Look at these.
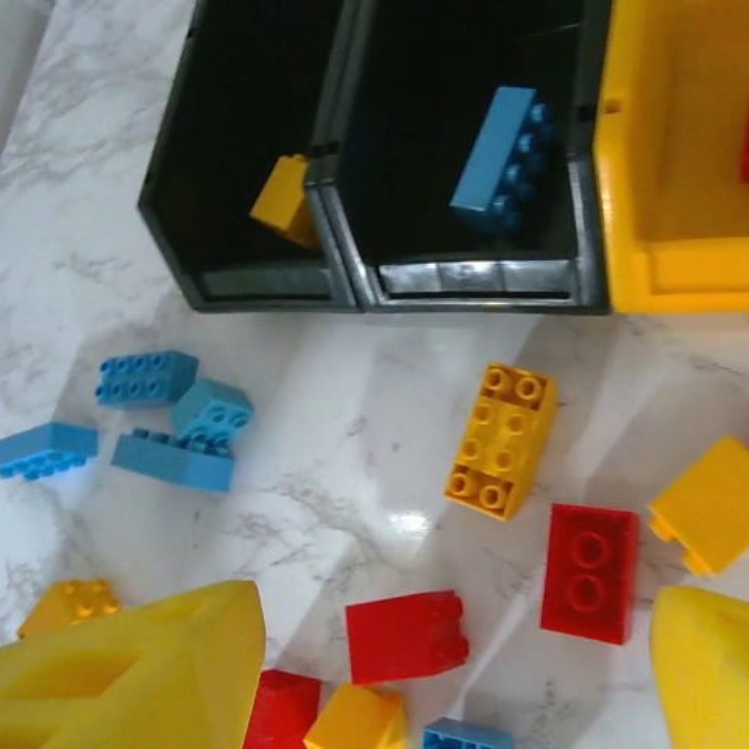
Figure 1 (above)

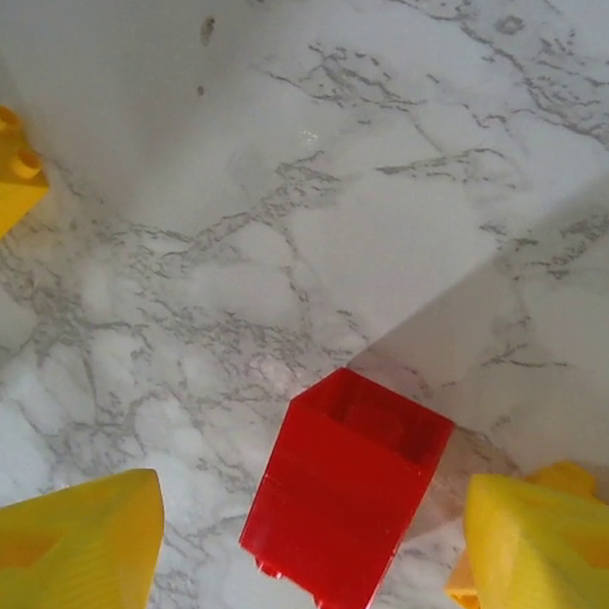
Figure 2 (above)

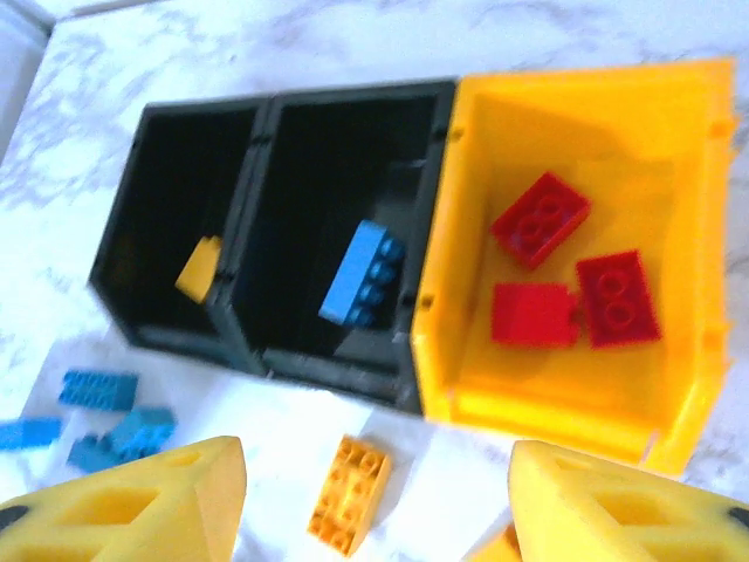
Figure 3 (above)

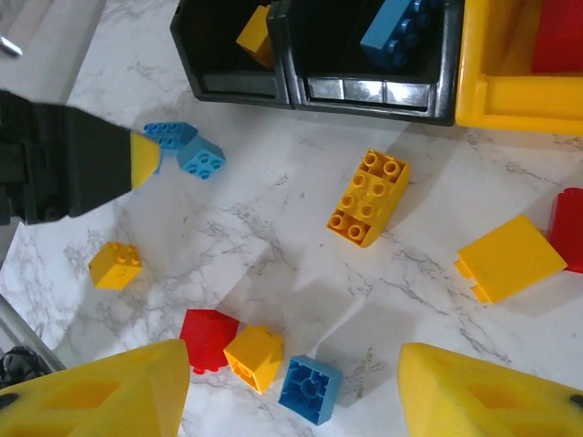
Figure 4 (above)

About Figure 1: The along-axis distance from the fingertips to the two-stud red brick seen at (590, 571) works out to 4.5 inches.
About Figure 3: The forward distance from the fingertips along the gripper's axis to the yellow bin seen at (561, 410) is 4.0 inches.
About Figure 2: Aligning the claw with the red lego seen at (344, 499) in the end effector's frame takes 0.2 inches right and 0.3 inches down.
